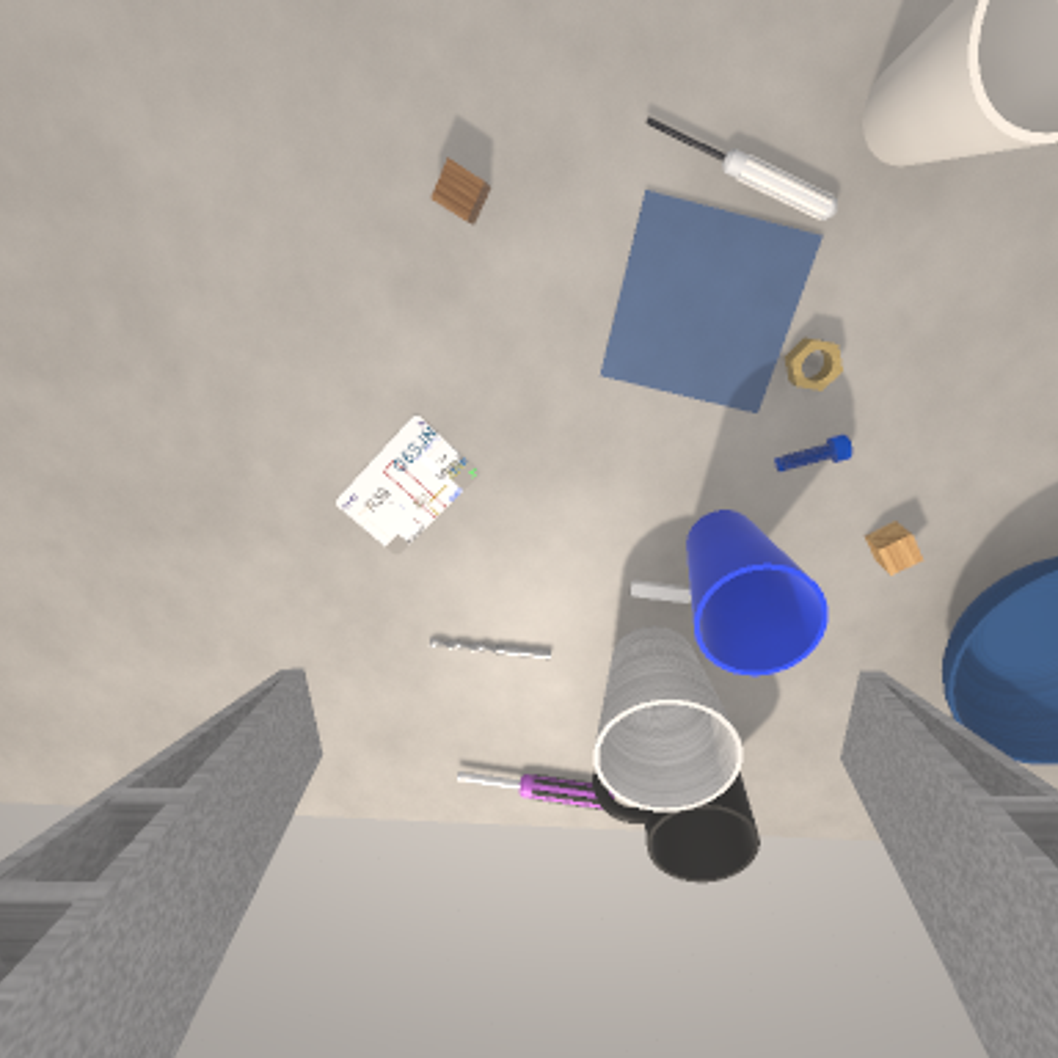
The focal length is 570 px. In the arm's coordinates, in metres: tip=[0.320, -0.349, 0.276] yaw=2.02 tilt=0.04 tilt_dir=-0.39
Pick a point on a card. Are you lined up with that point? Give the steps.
Card: pixel (406, 486)
Going straight down, the gripper lands at: (591, 396)
Offset right in the picture: about -0.119 m
Offset up in the picture: about -0.057 m
Picture right, in the arm's axes = (cos(yaw), sin(yaw)) = (cos(2.02), sin(2.02)) = (-0.434, 0.901)
Picture up, in the arm's axes = (-sin(yaw), cos(yaw)) = (-0.901, -0.434)
Move = offset right * picture right + offset up * picture up = -0.119 * (-0.434, 0.901) + (-0.057) * (-0.901, -0.434) = (0.103, -0.082) m
New position = tip + move = (0.320, -0.349) + (0.103, -0.082) = (0.423, -0.431) m
Length of the move = sqrt(0.103^2 + (-0.082)^2) = 0.132 m
Lined up (within 0.02 m)? 0.132 >= 0.02, so no
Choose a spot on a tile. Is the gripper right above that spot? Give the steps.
Tile: pixel (706, 301)
Going straight down, the gripper lands at: (591, 396)
Offset right in the picture: about 0.064 m
Offset up in the picture: about 0.052 m
Picture right, in the arm's axes = (cos(yaw), sin(yaw)) = (cos(2.02), sin(2.02)) = (-0.434, 0.901)
Picture up, in the arm's axes = (-sin(yaw), cos(yaw)) = (-0.901, -0.434)
Move = offset right * picture right + offset up * picture up = 0.064 * (-0.434, 0.901) + 0.052 * (-0.901, -0.434) = (-0.075, 0.035) m
New position = tip + move = (0.320, -0.349) + (-0.075, 0.035) = (0.245, -0.314) m
Length of the move = sqrt((-0.075)^2 + 0.035^2) = 0.083 m
Lined up (within 0.02 m)? 0.083 >= 0.02, so no
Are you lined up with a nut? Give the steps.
Nut: pixel (825, 373)
Going straight down, the gripper lands at: (591, 396)
Offset right in the picture: about 0.132 m
Offset up in the picture: about 0.014 m
Picture right, in the arm's axes = (cos(yaw), sin(yaw)) = (cos(2.02), sin(2.02)) = (-0.434, 0.901)
Picture up, in the arm's axes = (-sin(yaw), cos(yaw)) = (-0.901, -0.434)
Move = offset right * picture right + offset up * picture up = 0.132 * (-0.434, 0.901) + 0.014 * (-0.901, -0.434) = (-0.070, 0.113) m
New position = tip + move = (0.320, -0.349) + (-0.070, 0.113) = (0.250, -0.236) m
Length of the move = sqrt((-0.070)^2 + 0.113^2) = 0.133 m
Lined up (within 0.02 m)? 0.133 >= 0.02, so no
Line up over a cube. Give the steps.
Cube: pixel (461, 191)
Going straight down, the gripper lands at: (591, 396)
Offset right in the picture: about -0.065 m
Offset up in the picture: about 0.106 m
Picture right, in the arm's axes = (cos(yaw), sin(yaw)) = (cos(2.02), sin(2.02)) = (-0.434, 0.901)
Picture up, in the arm's axes = (-sin(yaw), cos(yaw)) = (-0.901, -0.434)
Move = offset right * picture right + offset up * picture up = -0.065 * (-0.434, 0.901) + 0.106 * (-0.901, -0.434) = (-0.067, -0.105) m
New position = tip + move = (0.320, -0.349) + (-0.067, -0.105) = (0.253, -0.454) m
Length of the move = sqrt((-0.067)^2 + (-0.105)^2) = 0.125 m
Lined up to begin with (within 0.02 m)? 0.125 >= 0.02, so no
